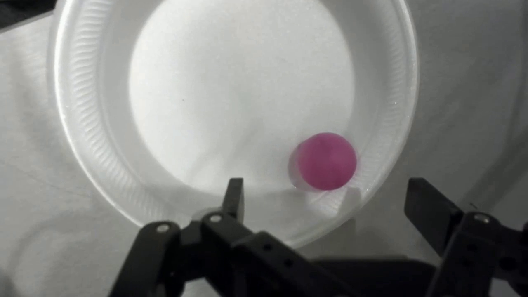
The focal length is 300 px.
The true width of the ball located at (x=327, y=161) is 0.042 m.
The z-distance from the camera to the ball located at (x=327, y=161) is 0.207 m.
